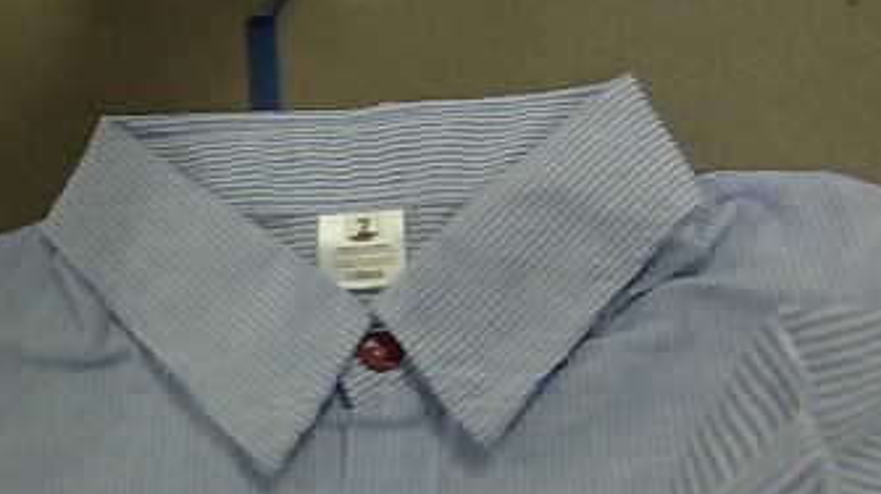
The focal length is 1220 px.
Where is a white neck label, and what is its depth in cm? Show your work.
Position in the image: (361, 245)
Endpoints: (316, 250), (406, 250)
Size in the image = 406 - 316 = 90 px
Physical size: about 2.6 cm
Distance from the camera = focal length * physical size / size in the image = 1220 * 2.6 / 90 = 35.2 cm
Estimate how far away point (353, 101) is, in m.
0.378
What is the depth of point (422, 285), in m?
0.345
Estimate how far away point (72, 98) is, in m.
0.389
